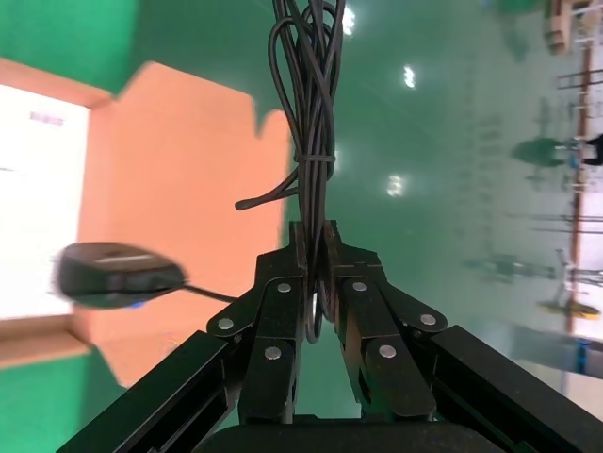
Give me the range from the camera to pixel (4,84). Give it in m. Leave out the unit. 0.355
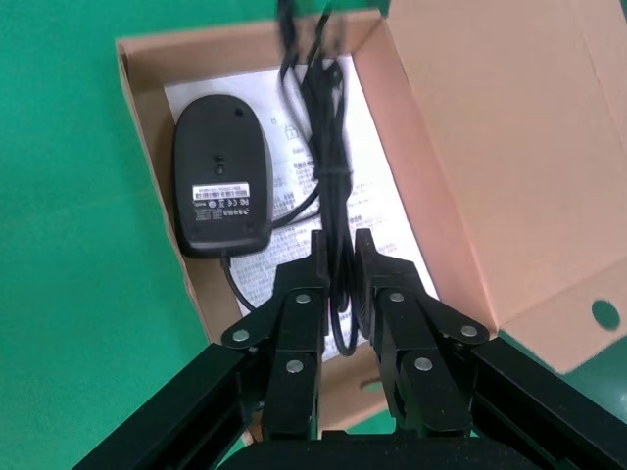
Give me the range from the camera to the white sheet @ (383,196). Give it in m. Leave out the unit. 0.336
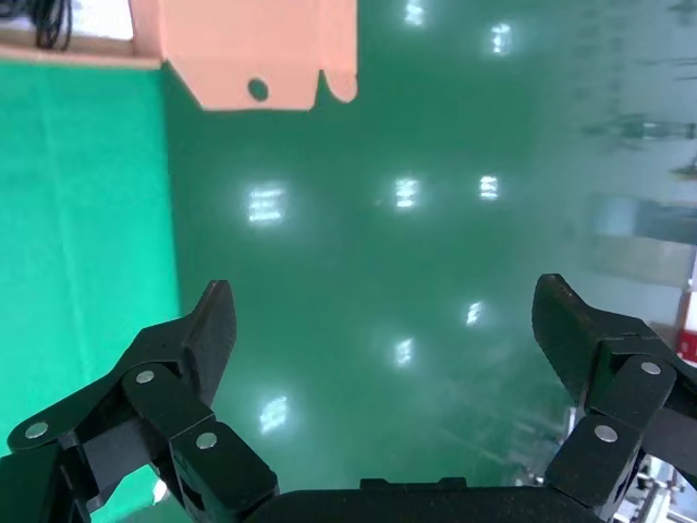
Give me the range from the camera to pixel (82,187). Give it in m. Leave out the unit. 0.445
